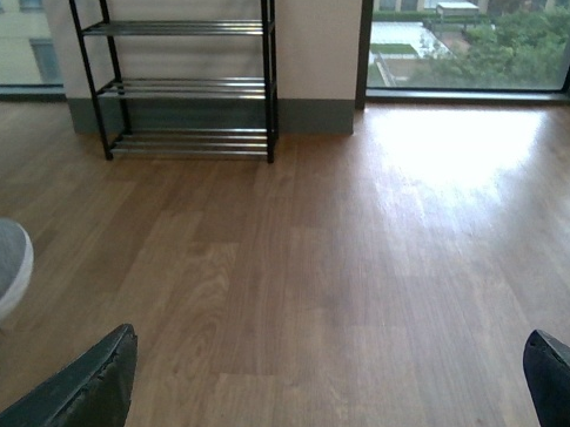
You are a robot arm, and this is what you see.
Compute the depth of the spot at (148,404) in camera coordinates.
26 in.
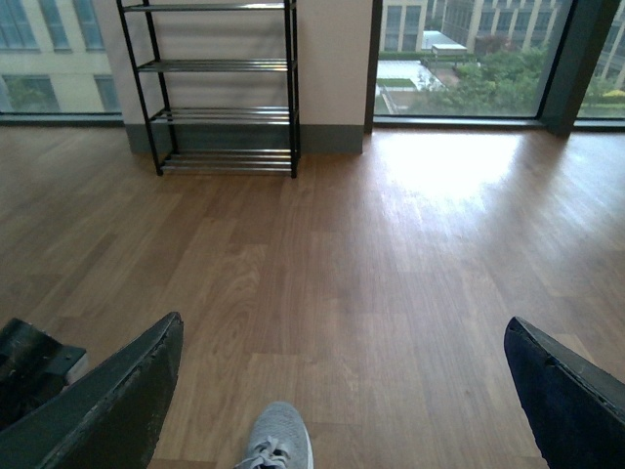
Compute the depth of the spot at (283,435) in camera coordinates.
20 in.
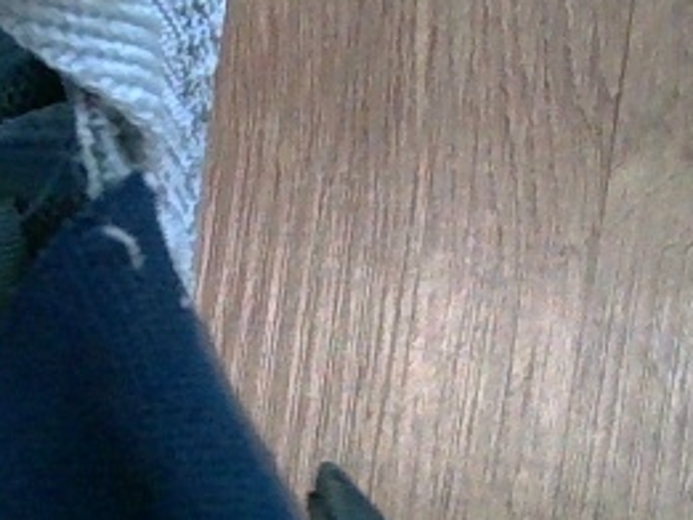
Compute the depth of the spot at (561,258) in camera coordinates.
7 in.
